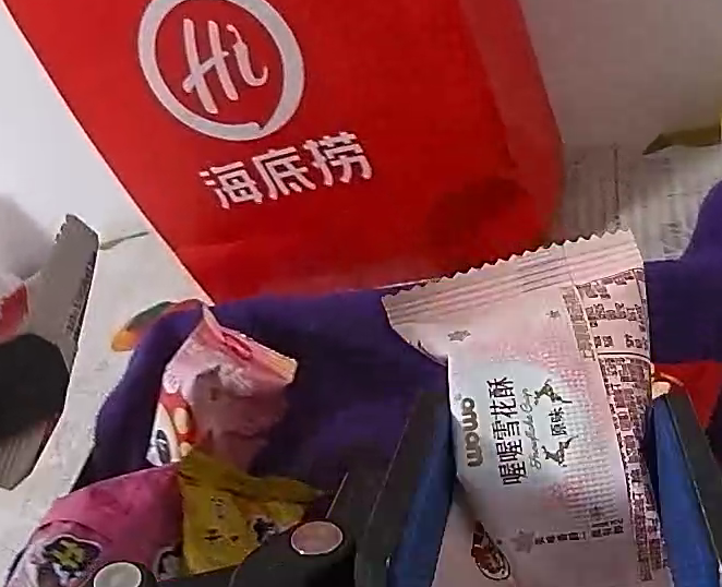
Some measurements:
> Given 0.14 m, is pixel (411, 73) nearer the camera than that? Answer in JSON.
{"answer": false}
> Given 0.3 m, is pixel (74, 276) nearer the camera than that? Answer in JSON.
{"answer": true}
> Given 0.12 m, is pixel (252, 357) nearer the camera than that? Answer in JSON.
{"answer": false}
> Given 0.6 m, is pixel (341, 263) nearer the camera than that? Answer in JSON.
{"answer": true}
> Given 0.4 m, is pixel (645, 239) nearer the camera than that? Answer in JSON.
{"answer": true}
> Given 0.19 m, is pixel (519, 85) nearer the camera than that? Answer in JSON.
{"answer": false}
